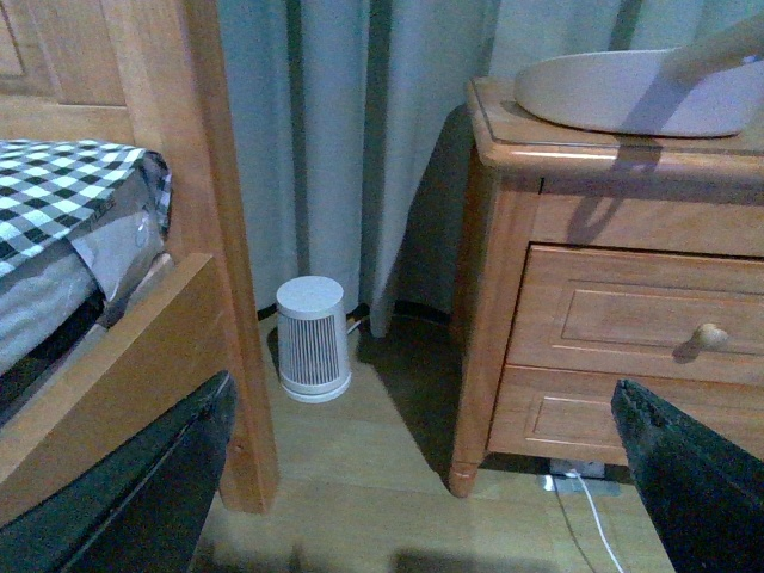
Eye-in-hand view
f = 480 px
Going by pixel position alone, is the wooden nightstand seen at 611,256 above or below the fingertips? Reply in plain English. In the shot, the wooden nightstand seen at 611,256 is above the fingertips.
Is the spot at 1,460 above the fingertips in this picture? No.
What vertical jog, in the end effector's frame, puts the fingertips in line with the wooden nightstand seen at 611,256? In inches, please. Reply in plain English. The gripper's vertical error to the wooden nightstand seen at 611,256, expressed in its own frame, is 4.7 in down.
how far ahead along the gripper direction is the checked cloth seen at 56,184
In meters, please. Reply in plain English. To be level with the checked cloth seen at 56,184, the gripper must still advance 0.230 m.
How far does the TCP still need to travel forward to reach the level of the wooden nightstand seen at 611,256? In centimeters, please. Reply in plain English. To be level with the wooden nightstand seen at 611,256, the gripper must still advance 31.5 cm.
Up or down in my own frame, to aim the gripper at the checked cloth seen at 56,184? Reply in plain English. To aim directly at the checked cloth seen at 56,184, the end effector must shift, in its own frame, down.
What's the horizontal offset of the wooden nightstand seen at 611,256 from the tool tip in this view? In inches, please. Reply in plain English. Compared with the fingertips, the wooden nightstand seen at 611,256 sits off to the side by 8.0 in to the right.
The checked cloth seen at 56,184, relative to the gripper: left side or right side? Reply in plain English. To reach the checked cloth seen at 56,184, the hand has to go left.
